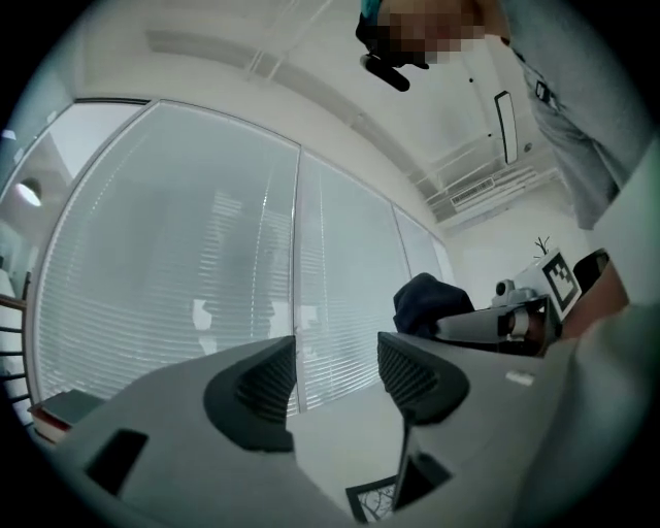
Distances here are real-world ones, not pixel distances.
The direct distance between the spot at pixel (437,251) and the spot at pixel (418,188) works out to 1.36 metres.
Between the spot at pixel (429,261) and the spot at pixel (418,188), the one that comes first in depth is the spot at pixel (429,261).
The depth offset of the spot at pixel (391,169) relative to the spot at pixel (383,189) is 0.48 metres.
